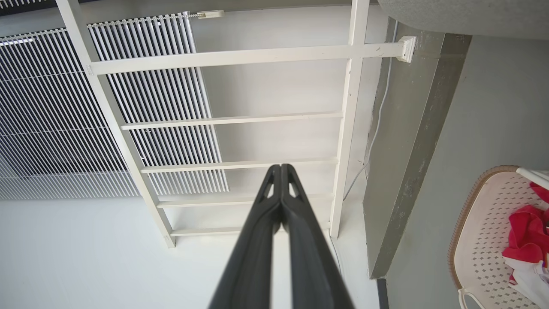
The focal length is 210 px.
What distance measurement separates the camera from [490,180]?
335 mm

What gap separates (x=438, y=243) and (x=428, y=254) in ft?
0.272

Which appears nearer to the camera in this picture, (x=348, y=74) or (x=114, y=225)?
(x=348, y=74)

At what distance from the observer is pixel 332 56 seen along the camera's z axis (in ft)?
2.119

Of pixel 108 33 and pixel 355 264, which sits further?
pixel 355 264

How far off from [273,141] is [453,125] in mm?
712

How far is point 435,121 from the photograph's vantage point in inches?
23.56

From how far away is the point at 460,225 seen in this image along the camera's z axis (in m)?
0.396

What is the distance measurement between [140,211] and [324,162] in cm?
105.3

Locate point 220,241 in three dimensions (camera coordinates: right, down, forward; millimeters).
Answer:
(-284, 467, 1103)

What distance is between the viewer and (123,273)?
106.5 cm

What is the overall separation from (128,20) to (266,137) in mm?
699

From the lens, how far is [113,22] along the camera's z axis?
0.688m

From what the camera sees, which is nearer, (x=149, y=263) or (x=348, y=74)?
(x=348, y=74)

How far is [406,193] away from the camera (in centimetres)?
73.8

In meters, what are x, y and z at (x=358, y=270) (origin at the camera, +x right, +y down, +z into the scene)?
(0.417, 0.583, 1.032)

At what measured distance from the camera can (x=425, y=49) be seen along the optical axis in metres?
0.562

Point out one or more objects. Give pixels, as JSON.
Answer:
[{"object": "sofa", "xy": [475, 16]}]
